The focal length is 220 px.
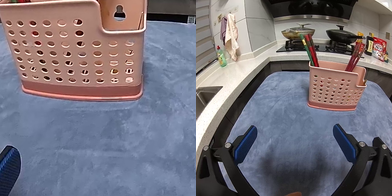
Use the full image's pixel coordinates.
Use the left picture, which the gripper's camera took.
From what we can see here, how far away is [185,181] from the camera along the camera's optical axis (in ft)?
0.715

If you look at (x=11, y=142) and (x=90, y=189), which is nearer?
(x=90, y=189)

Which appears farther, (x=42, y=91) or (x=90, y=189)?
(x=42, y=91)

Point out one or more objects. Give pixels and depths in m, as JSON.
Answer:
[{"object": "blue mat", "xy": [147, 132], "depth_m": 0.270}, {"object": "pink perforated utensil holder", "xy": [80, 48], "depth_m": 0.262}]

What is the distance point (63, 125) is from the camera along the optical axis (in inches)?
11.37

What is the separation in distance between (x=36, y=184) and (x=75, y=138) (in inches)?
2.94

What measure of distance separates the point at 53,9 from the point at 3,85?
184 mm

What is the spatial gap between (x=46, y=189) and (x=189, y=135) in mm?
179

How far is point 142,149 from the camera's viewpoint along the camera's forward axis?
0.253 metres

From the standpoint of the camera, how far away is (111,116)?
294mm

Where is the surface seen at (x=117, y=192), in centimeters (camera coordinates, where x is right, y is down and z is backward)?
(1.9, 9.9, -22.0)

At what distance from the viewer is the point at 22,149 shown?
0.266m

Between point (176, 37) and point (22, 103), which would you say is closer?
point (22, 103)

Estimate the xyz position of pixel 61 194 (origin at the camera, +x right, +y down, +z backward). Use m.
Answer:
(-0.039, 0.102, -0.222)

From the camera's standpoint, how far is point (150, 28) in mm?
453

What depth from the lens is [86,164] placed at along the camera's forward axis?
246 mm

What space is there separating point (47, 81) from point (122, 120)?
0.118 m

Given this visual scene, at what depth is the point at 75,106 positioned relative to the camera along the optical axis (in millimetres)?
312
